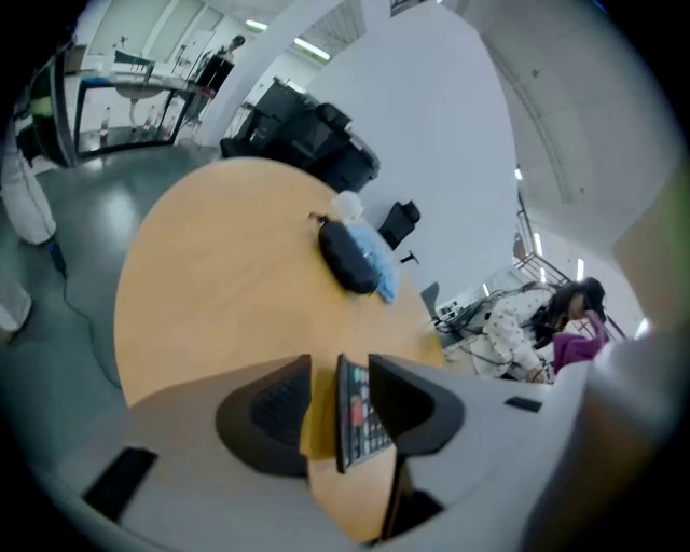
is pixel <432, 276> closer than 1 meter to the camera
(Y/N) Answer: N
camera-to-pixel <458, 208> minus camera-to-pixel <388, 330> (m)? Leave out the unit. Answer: 1.48
Tell me which of pixel <406, 247> and pixel <298, 208> sits nearer to the lens. Answer: pixel <298, 208>
